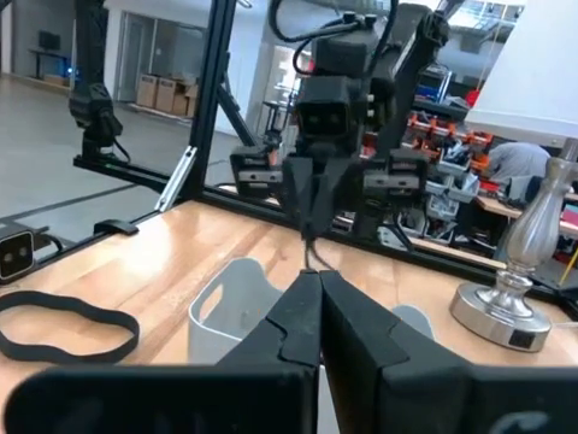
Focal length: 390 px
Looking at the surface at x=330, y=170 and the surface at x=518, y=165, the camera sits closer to the surface at x=330, y=170.
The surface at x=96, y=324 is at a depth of 0.36 meters.
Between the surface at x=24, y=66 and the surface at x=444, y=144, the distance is 5.47 meters.
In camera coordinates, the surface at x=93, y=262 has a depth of 0.47 meters.
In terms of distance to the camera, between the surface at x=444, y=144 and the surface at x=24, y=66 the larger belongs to the surface at x=24, y=66.
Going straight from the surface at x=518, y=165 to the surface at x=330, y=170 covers 2.32 meters.
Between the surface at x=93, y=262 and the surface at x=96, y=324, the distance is 0.13 meters.
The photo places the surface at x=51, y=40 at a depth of 4.94 meters.
